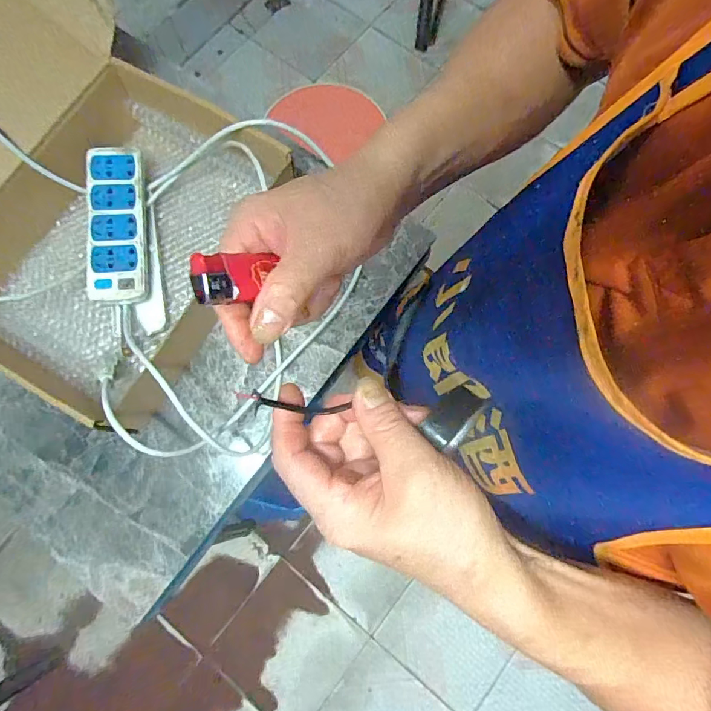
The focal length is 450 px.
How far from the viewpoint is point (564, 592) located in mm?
241

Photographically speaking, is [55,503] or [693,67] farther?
[55,503]

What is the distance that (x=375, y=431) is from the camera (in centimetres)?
23.8

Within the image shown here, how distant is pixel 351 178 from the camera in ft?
0.809

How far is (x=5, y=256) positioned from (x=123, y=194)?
0.176m

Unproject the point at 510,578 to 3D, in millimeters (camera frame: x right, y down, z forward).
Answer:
(74, 106, 216)

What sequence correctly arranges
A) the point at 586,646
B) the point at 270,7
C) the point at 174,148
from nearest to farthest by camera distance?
1. the point at 586,646
2. the point at 174,148
3. the point at 270,7

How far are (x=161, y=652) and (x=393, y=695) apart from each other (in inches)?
22.96

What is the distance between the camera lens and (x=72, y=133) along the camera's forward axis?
562 millimetres

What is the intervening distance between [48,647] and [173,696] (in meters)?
0.330

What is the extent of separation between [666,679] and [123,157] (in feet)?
2.310

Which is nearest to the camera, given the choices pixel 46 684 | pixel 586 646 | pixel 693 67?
pixel 693 67

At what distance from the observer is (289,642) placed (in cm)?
112.4

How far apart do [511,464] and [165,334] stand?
0.451 meters

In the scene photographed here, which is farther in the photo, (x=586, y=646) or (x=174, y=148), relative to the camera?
(x=174, y=148)

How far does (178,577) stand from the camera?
523mm

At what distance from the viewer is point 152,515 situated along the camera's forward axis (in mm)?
529

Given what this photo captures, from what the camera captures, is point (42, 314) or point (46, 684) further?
point (46, 684)

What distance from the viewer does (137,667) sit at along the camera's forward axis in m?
1.115

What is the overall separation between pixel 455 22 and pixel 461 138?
1731 mm

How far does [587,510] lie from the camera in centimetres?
26.1

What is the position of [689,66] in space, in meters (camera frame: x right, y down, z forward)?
(0.135, -0.116, 0.183)

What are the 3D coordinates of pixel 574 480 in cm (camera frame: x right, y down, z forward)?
(13.0, 7.4, 27.0)
